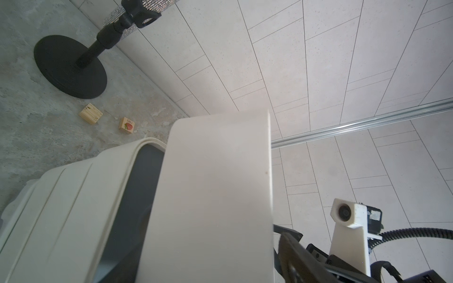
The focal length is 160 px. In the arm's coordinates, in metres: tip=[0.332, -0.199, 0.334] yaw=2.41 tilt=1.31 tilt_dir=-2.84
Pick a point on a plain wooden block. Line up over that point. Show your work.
Plain wooden block: at (90, 114)
Where the gripper would land: (20, 241)
Offset right in the image ~ 0.003 m
Offset up in the image ~ 0.214 m
Image right, in the arm's axes = (cos(yaw), sin(yaw)) = (cos(2.41), sin(2.41)) = (-0.744, 0.668)
Image up, in the arm's axes = (-sin(yaw), cos(yaw)) = (-0.668, -0.744)
Move = offset right * image right + offset up * image up = 0.003 * (-0.744, 0.668) + 0.214 * (-0.668, -0.744) = (-0.145, -0.157) m
New position = tip + move = (0.332, -0.199) + (-0.145, -0.157) = (0.187, -0.356) m
Distance to move = sqrt((-0.145)**2 + (-0.157)**2) = 0.214 m
Lined up before moving (within 0.02 m)? 0.214 >= 0.02, so no
